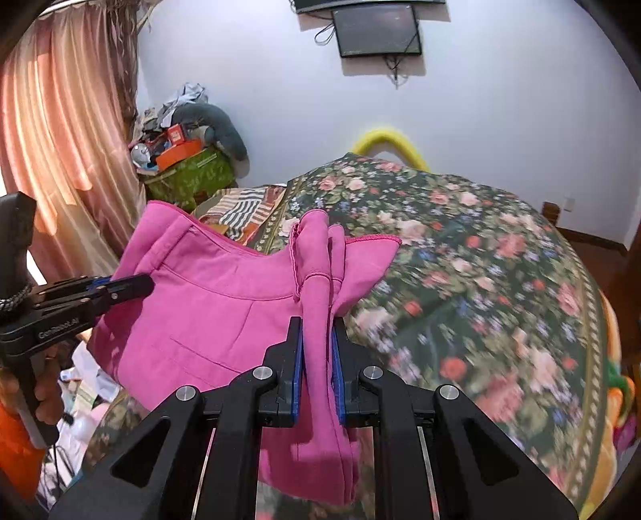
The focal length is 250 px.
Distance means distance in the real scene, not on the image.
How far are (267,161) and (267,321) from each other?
1.497 meters

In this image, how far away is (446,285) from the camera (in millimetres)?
275

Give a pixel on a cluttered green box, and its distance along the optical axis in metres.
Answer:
(188, 171), 1.178 metres

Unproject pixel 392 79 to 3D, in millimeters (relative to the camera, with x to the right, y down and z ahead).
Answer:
(386, -910, 908)

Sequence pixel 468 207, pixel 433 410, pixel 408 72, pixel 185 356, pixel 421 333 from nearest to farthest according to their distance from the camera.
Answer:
pixel 433 410, pixel 185 356, pixel 421 333, pixel 468 207, pixel 408 72

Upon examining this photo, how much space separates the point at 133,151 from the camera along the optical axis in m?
1.217

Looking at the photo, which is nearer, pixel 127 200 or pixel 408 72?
pixel 408 72

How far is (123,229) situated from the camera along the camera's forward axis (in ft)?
3.936

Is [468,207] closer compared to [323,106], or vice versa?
[468,207]

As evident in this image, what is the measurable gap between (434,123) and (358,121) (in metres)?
0.400

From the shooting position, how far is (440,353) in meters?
0.230

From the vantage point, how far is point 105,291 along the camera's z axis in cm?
13.3

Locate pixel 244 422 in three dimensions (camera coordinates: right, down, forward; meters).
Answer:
(-0.018, 0.042, 0.054)

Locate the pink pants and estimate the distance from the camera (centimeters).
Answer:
[208, 303], 17.6 centimeters

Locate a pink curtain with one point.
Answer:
[67,132]

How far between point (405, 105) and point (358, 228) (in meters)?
0.959

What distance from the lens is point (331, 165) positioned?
0.622 meters

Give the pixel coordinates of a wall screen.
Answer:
(376, 29)

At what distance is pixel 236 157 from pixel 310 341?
1564mm

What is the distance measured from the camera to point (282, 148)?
1.367 meters

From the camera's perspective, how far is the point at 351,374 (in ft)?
0.255
